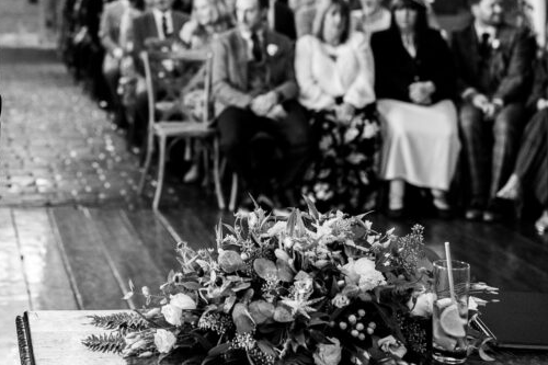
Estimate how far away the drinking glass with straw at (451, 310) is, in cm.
251.4
